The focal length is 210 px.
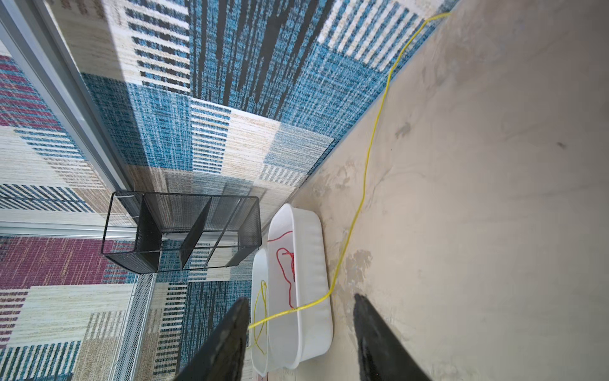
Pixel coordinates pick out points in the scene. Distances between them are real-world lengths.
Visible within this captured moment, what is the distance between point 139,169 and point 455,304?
580 mm

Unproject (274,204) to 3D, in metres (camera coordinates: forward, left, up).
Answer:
(0.670, 0.084, -0.048)

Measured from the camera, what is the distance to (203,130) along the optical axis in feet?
1.281

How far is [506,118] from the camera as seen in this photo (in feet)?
0.545

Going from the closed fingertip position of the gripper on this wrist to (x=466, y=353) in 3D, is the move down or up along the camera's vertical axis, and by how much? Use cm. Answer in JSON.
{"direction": "down", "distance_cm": 7.5}

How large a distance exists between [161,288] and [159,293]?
0.53 inches

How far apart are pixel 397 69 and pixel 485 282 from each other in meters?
0.260

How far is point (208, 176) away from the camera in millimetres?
526

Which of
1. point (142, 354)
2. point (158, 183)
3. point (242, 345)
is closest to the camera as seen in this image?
point (242, 345)

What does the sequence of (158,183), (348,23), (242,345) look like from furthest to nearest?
(158,183) > (348,23) > (242,345)

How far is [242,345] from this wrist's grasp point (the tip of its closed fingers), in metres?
0.025

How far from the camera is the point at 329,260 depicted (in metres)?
0.372

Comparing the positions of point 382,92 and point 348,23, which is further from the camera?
point 382,92

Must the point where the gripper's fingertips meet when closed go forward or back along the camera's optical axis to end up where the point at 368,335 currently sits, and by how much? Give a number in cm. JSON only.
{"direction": "back", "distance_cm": 1.9}

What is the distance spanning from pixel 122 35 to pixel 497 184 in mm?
402

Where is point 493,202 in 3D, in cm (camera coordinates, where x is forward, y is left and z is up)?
(16.8, -15.1, -1.1)

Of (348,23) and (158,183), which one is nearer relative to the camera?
(348,23)

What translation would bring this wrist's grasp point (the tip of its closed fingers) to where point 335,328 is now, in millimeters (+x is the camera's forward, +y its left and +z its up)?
(240, -55, -154)

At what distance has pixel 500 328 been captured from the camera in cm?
15.6

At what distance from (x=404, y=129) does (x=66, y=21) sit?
0.387 m

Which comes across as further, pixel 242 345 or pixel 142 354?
pixel 142 354

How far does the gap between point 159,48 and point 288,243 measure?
384mm

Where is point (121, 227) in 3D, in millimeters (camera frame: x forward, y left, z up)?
(741, 623, -127)

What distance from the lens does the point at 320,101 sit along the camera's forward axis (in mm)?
345

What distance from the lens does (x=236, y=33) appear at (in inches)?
10.04

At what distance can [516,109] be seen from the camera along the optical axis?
161 millimetres

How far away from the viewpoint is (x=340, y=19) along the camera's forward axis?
9.76 inches
